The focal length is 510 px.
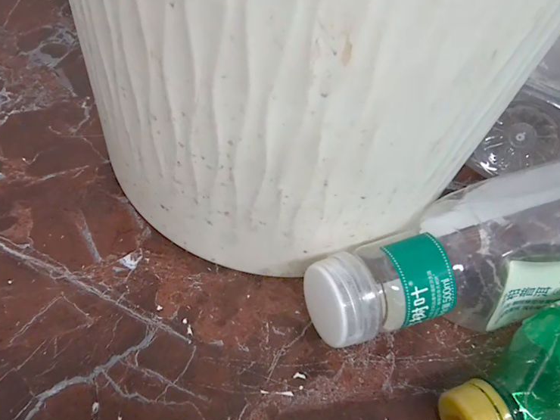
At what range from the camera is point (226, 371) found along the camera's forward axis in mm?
249

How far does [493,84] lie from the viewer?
205 millimetres

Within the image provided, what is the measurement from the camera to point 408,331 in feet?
0.916

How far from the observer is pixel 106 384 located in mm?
233

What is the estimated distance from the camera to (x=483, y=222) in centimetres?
25.6

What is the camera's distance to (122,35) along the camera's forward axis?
0.628 ft

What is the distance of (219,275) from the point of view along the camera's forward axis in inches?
11.05

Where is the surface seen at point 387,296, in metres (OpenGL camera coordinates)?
(0.047, -0.037, -0.237)

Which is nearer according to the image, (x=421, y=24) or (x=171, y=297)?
(x=421, y=24)

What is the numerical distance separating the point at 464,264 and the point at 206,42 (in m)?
0.151

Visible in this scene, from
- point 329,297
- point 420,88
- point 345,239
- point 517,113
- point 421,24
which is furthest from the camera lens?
point 517,113

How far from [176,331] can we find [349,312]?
8.9 cm

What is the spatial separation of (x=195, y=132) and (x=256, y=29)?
2.21 inches

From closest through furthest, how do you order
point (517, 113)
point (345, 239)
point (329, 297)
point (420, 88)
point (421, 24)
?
point (421, 24) → point (420, 88) → point (329, 297) → point (345, 239) → point (517, 113)

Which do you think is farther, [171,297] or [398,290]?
[171,297]

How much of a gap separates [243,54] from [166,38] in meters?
0.029

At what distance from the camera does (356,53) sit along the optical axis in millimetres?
170

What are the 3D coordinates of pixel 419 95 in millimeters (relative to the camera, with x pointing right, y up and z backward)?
(46, 36, -189)

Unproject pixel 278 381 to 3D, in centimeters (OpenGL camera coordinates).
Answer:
(-0.2, -8.1, -25.1)

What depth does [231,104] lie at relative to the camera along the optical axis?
0.624 feet

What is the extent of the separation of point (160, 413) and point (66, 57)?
261 millimetres

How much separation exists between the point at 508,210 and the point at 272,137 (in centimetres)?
13.0

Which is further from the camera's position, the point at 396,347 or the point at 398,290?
the point at 396,347
